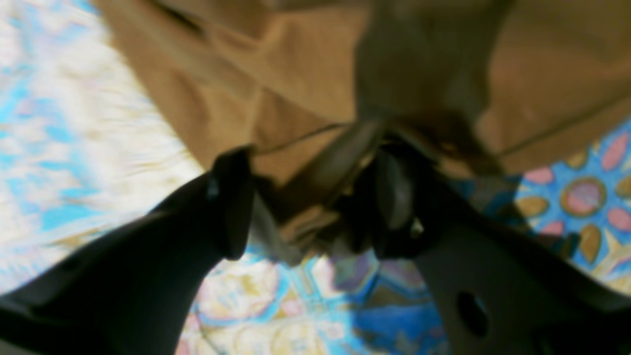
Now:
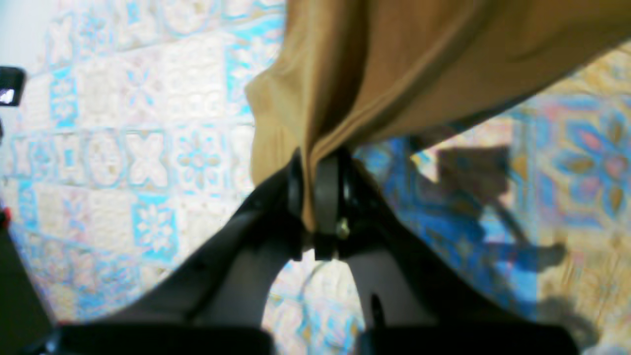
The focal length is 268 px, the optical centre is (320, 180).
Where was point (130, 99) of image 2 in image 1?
out of view
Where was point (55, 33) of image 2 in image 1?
out of view
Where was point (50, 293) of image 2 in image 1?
out of view
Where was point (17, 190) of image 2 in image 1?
out of view
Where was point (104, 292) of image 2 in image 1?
out of view
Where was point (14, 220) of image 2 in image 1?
out of view
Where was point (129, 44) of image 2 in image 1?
out of view
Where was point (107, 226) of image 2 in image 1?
out of view
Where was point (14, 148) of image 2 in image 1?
out of view
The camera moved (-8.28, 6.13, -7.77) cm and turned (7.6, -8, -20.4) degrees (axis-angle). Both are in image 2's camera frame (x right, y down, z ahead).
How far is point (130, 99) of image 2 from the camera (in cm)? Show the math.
Match in image 1: out of view, so can't triangulate
Depth by eye ≈ 35.3 cm
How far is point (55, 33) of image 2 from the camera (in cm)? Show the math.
Match in image 1: out of view, so can't triangulate
Depth by eye ≈ 42.0 cm
